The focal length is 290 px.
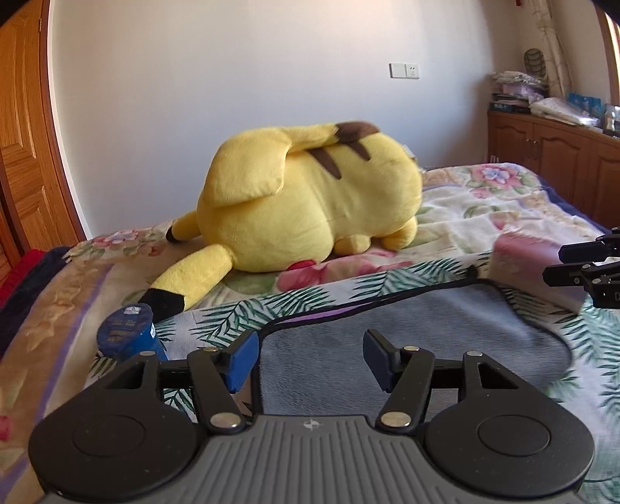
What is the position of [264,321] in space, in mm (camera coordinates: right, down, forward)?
(-57, 61, 329)

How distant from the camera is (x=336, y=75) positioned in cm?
118.7

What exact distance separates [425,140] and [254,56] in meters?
1.01

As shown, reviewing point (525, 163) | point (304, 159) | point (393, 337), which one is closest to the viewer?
point (393, 337)

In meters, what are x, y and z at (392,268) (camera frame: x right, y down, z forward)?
(0.117, -0.001, 0.420)

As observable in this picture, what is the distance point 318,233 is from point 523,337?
31.6 centimetres

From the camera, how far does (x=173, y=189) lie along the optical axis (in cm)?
134.2

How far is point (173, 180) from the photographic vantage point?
131.8 centimetres

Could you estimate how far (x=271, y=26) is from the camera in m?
1.01

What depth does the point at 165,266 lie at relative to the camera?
0.50 m

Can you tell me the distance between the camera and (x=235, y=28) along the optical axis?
98.0 centimetres

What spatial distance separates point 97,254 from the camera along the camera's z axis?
53.0 centimetres

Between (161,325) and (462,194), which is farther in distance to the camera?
(462,194)

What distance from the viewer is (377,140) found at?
0.45m

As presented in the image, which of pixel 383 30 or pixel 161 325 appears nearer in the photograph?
pixel 161 325

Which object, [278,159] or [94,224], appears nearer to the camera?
[278,159]

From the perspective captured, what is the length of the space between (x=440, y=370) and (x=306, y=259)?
35.7 cm

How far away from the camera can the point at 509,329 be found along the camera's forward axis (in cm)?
23.9

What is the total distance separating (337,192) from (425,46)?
1.41 metres

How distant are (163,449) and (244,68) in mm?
1477

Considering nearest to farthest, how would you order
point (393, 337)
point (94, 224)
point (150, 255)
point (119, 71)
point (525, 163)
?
point (393, 337), point (150, 255), point (119, 71), point (525, 163), point (94, 224)

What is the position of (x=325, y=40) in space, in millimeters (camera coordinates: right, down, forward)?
(56, -1115, 1082)

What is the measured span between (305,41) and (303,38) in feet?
0.07
